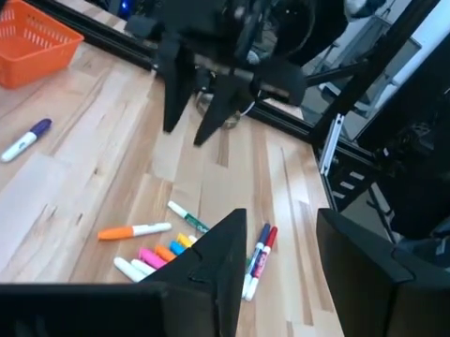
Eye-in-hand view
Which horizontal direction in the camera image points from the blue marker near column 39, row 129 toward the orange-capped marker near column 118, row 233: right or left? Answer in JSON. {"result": "right"}
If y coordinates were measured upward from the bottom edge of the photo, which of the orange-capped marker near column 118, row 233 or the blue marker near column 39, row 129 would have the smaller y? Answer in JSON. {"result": "the orange-capped marker"}
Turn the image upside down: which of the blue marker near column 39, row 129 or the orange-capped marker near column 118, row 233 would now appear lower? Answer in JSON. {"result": "the blue marker"}
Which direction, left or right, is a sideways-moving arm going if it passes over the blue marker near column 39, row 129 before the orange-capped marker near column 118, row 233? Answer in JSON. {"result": "right"}
